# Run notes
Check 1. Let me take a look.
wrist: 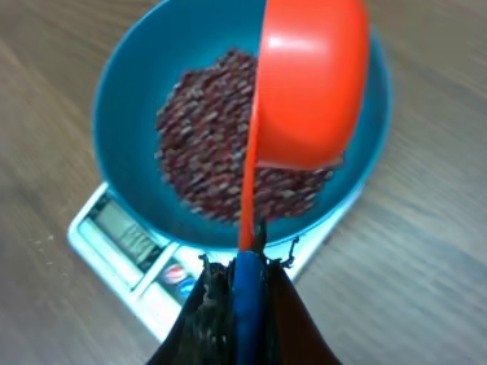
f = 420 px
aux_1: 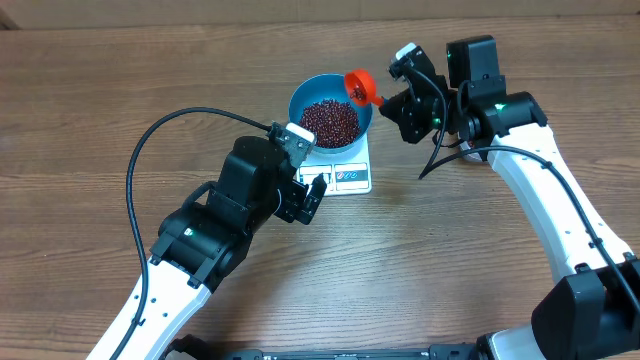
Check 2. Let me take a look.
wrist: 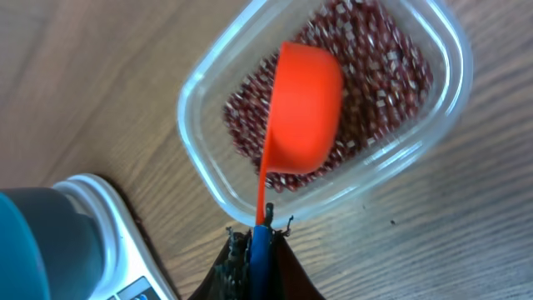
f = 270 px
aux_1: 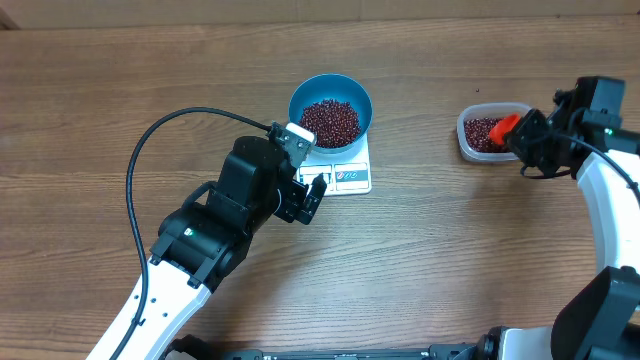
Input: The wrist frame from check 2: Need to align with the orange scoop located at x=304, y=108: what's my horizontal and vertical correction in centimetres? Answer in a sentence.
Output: For the TCP to aim directly at the orange scoop located at x=304, y=108, the required in-plane correction is 2 cm to the right and 3 cm up.
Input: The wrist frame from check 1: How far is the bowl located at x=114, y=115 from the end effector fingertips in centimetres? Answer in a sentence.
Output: The bowl located at x=114, y=115 lies roughly 19 cm from the fingertips.
